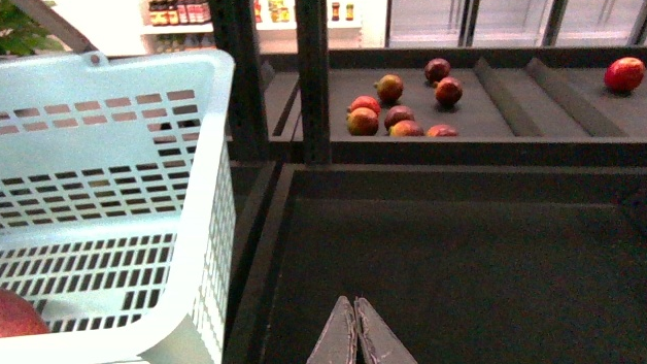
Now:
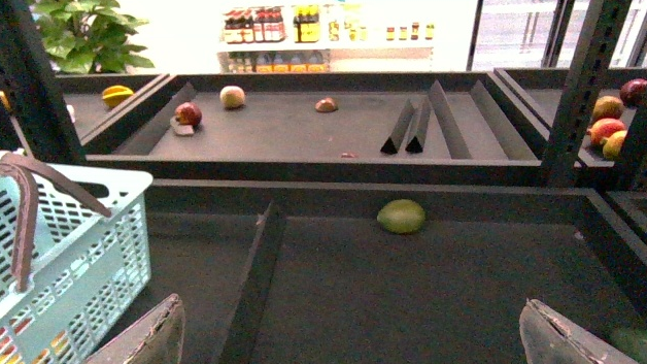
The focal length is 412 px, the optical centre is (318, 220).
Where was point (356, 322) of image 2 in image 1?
hidden
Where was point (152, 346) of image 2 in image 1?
on the gripper
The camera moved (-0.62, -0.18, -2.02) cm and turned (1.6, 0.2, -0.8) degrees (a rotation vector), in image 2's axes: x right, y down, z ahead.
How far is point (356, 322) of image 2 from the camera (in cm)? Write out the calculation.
Match in image 1: hidden, so can't triangulate
Depth by eye ≈ 62.2 cm
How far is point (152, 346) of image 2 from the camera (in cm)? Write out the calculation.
Match in image 1: it moves with the camera, so can't triangulate
Depth by eye ≈ 8.1 cm
